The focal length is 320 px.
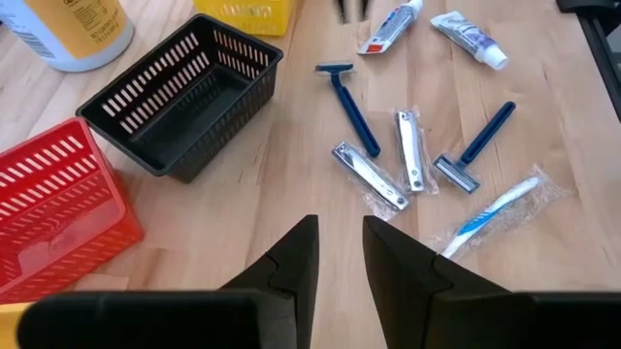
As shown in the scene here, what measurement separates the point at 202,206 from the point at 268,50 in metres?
0.155

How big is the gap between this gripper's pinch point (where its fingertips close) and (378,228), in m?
0.020

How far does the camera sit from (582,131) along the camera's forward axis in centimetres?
29.7

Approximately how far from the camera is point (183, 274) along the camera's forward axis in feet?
0.827

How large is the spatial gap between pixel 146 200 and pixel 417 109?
10.73 inches

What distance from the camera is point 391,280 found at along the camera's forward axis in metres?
0.077

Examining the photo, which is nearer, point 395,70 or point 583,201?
point 583,201

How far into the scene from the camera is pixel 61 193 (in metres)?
0.285

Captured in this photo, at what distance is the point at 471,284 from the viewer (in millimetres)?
60

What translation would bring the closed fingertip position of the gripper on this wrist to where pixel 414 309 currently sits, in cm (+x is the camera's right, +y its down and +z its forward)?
(1.1, 0.8, -4.5)

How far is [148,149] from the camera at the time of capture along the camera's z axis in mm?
307

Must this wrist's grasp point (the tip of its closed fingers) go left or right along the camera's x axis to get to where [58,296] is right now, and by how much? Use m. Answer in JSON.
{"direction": "left", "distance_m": 0.040}

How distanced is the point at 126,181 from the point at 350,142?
0.705 feet

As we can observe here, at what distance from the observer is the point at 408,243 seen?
0.081 meters

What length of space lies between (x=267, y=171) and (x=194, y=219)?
77 millimetres

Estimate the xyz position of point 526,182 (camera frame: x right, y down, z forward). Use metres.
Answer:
(0.184, 0.005, 0.268)

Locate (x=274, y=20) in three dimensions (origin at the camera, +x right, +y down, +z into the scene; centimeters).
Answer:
(-4.3, -17.5, 34.9)

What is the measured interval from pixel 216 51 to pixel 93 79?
151mm

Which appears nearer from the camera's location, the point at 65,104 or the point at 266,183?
the point at 266,183

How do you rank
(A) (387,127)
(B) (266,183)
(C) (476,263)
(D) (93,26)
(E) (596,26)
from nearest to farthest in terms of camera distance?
1. (C) (476,263)
2. (B) (266,183)
3. (A) (387,127)
4. (D) (93,26)
5. (E) (596,26)

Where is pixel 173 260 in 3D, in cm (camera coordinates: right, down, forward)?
(-11.5, 6.8, 25.8)

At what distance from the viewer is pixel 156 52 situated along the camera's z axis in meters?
0.296

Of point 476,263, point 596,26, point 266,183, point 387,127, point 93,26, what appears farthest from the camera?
point 596,26

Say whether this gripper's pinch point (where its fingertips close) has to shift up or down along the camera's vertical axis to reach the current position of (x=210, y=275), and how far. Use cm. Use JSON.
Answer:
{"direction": "down", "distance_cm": 6.0}

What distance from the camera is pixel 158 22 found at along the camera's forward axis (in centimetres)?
39.7

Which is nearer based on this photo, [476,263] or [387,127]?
[476,263]

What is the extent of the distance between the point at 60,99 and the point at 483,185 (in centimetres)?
44.6
